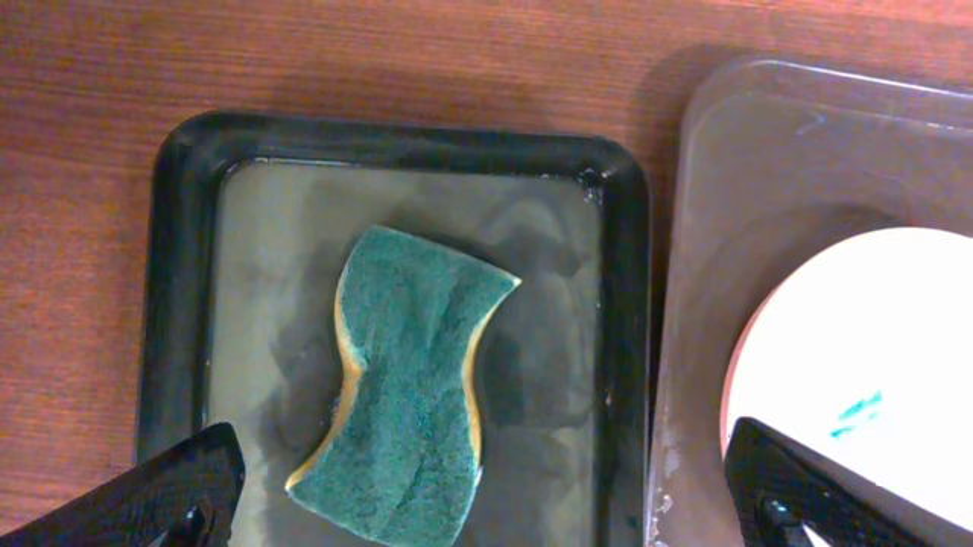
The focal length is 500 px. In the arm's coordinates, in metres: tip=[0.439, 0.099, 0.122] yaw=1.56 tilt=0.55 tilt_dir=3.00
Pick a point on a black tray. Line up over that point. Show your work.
Black tray: at (180, 306)
Where the gripper would land: (461, 382)
Gap right in the image ≈ -0.112 m
Gap up in the image ≈ 0.028 m
Image right, in the arm's axes = (cos(yaw), sin(yaw)) = (cos(1.56), sin(1.56)) = (0.011, 1.000)
Image up, in the arm's axes = (-sin(yaw), cos(yaw)) = (-1.000, 0.011)
Move = gap right · image right + gap up · image up = -0.112 · (0.011, 1.000) + 0.028 · (-1.000, 0.011) = (-0.029, -0.112) m
Target = tip + move = (0.439, 0.099) + (-0.029, -0.112) = (0.410, -0.013) m
Distance to move = √((-0.029)² + (-0.112)²) = 0.116 m
Lined up before the move (within 0.02 m)? 0.116 ≥ 0.02, so no
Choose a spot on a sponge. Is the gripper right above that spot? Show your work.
Sponge: at (408, 386)
Where the gripper would land: (461, 382)
Gap right in the image ≈ -0.021 m
Gap up in the image ≈ -0.002 m
Image right, in the arm's axes = (cos(yaw), sin(yaw)) = (cos(1.56), sin(1.56)) = (0.011, 1.000)
Image up, in the arm's axes = (-sin(yaw), cos(yaw)) = (-1.000, 0.011)
Move = gap right · image right + gap up · image up = -0.021 · (0.011, 1.000) + (-0.002) · (-1.000, 0.011) = (0.002, -0.021) m
Target = tip + move = (0.439, 0.099) + (0.002, -0.021) = (0.441, 0.078) m
Distance to move = √(0.002² + (-0.021)²) = 0.021 m
Lined up (within 0.02 m)? 0.021 ≥ 0.02, so no
